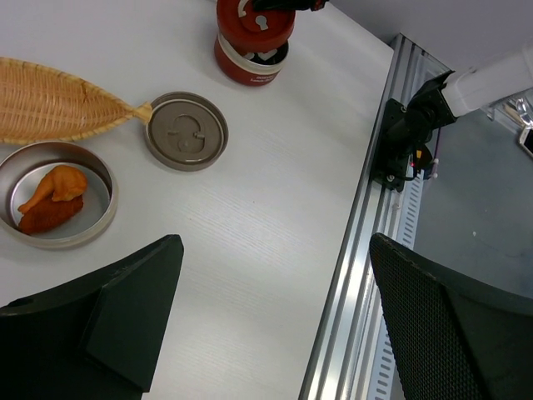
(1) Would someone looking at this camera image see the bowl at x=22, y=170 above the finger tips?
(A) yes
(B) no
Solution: (A)
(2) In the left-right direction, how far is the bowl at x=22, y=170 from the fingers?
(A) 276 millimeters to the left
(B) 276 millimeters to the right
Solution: (A)
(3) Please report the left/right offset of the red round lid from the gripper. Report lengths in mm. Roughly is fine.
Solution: 18 millimeters to the left
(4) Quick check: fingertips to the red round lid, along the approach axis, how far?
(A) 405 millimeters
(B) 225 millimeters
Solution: (A)
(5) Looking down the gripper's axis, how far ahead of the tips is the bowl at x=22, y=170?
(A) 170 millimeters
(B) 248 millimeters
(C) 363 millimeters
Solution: (A)
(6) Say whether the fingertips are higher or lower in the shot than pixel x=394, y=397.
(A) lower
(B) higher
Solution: (B)
